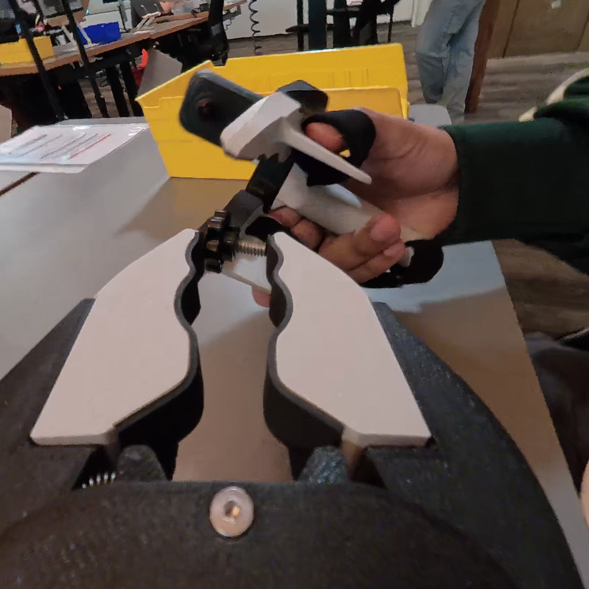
Does the black-knobbed bolt at (216, 245) lie beyond 7 inches of the camera?
(A) Yes
(B) No
B
From this vantage point, how far off is the tabletop at (28, 278)?
(A) 18 inches
(B) 12 inches
(C) 8 inches
B
Can you measure point (386, 132) to the black-knobbed bolt at (216, 245)?
(A) 9 inches
(B) 5 inches
B
